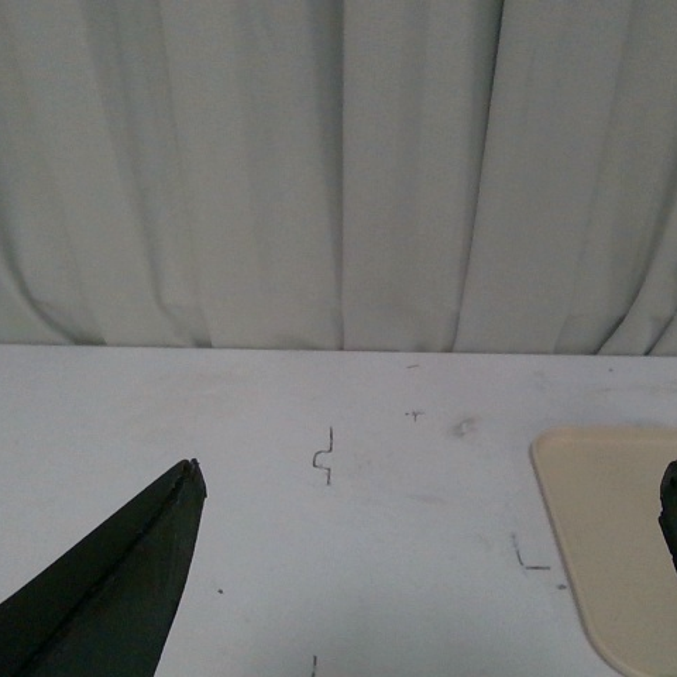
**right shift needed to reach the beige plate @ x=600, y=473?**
yes

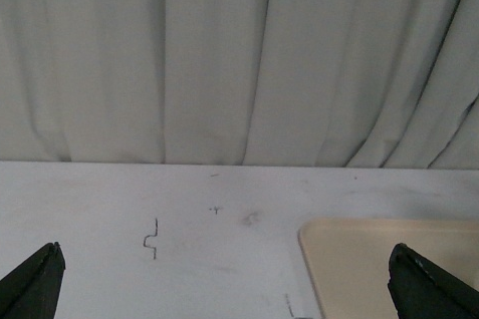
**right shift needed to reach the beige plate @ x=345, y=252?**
yes

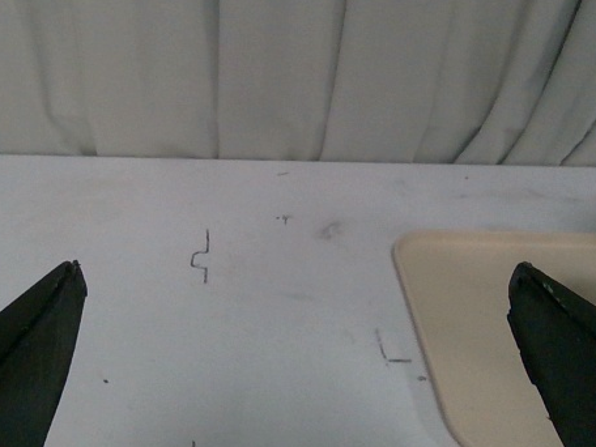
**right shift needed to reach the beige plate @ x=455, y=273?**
yes

